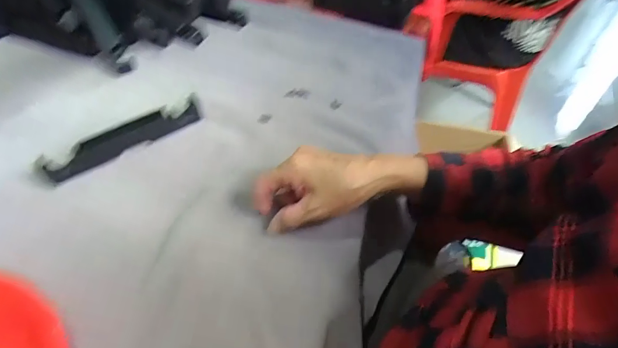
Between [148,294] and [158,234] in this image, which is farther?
[158,234]

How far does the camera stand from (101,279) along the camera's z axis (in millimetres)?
340

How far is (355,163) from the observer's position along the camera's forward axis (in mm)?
348

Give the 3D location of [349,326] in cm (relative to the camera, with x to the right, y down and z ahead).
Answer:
(3.9, 14.7, 34.7)

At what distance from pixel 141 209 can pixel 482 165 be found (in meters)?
0.365

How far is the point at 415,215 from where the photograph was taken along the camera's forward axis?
39.7 cm

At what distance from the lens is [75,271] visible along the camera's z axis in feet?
1.120

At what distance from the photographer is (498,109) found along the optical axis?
105.8 centimetres

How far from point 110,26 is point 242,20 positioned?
22.1cm

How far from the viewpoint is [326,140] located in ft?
1.592

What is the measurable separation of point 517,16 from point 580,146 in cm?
58.1

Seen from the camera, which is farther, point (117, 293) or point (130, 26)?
point (130, 26)

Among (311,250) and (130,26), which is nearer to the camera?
(311,250)

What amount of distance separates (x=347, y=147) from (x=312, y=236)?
163 millimetres

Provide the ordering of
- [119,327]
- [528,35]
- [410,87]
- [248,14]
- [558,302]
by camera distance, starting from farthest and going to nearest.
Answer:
[528,35] > [248,14] > [410,87] > [119,327] > [558,302]

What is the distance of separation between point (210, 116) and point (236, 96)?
0.160ft

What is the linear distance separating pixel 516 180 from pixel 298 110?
0.277 meters

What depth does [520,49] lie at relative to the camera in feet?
2.970

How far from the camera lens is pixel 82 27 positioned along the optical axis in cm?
59.3

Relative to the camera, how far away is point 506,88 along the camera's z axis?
3.298 feet

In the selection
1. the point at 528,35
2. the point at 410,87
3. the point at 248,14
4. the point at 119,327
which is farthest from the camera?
the point at 528,35

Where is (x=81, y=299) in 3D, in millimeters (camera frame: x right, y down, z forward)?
(-206, 114, 325)

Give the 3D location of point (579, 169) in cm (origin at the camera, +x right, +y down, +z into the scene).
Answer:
(24.2, -0.4, 32.1)
